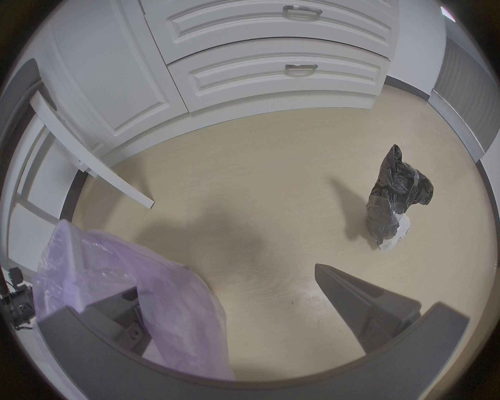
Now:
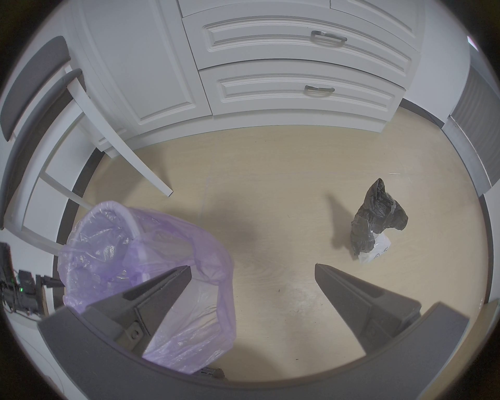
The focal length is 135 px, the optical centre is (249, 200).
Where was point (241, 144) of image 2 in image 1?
[223, 138]
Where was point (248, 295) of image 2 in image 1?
[255, 313]
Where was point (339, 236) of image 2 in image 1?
[353, 225]
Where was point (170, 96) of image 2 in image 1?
[141, 99]
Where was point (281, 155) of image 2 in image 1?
[270, 143]
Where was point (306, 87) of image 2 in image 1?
[286, 66]
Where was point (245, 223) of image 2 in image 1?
[239, 226]
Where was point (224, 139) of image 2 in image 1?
[205, 136]
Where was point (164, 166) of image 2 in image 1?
[145, 176]
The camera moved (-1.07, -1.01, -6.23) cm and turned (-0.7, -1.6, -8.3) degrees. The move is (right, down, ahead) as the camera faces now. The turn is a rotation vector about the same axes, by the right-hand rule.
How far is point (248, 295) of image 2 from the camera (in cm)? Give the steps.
Same point in image 1: (255, 313)
Lens distortion: too large to triangulate
Depth ≈ 27.2 cm
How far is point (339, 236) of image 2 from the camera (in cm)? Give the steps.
Same point in image 1: (353, 225)
Lens distortion: too large to triangulate
Depth ≈ 30.4 cm
